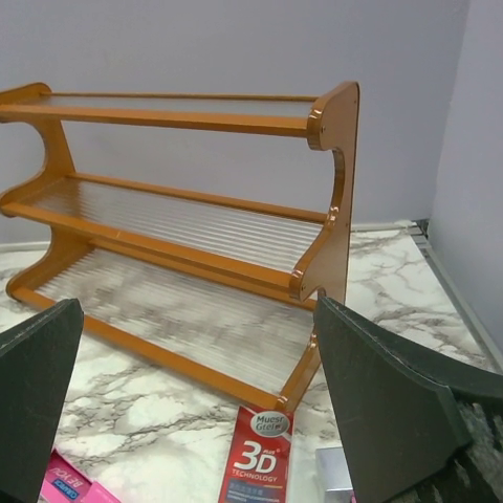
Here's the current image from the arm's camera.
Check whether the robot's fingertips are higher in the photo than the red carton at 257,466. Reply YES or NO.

YES

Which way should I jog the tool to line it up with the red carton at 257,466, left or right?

Right

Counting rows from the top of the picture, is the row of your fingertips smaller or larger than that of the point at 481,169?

Larger

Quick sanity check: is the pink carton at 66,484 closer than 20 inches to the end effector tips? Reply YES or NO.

YES

